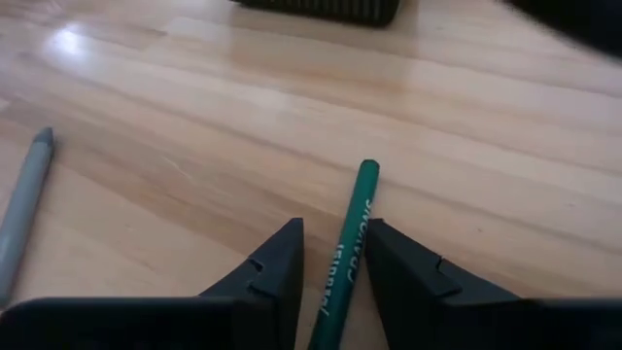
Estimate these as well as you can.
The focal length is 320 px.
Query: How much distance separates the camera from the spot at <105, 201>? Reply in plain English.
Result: From the viewpoint of this photo, the spot at <105, 201> is 11.3 centimeters away.
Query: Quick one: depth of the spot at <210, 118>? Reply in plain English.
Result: In camera coordinates, the spot at <210, 118> has a depth of 13.9 centimeters.
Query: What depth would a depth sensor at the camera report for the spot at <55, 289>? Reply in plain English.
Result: The range from the camera to the spot at <55, 289> is 9.4 centimeters.
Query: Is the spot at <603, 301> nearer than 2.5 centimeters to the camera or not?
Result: No.
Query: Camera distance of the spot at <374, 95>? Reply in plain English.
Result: The distance from the camera to the spot at <374, 95> is 14.5 centimeters.
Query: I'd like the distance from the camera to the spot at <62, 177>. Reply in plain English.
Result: In this image, the depth of the spot at <62, 177> is roughly 12.1 centimeters.
